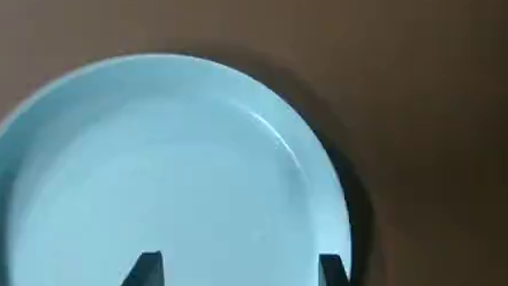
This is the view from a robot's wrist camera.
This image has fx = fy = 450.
- how far in front of the tool tip is the blue plate seen at column 146, row 204, along the approach
(A) 6 cm
(B) 21 cm
(C) 12 cm
(D) 4 cm
- A
- For the next grasp on the blue plate seen at column 146, row 204, shift left or shift right?
(A) right
(B) left
- B
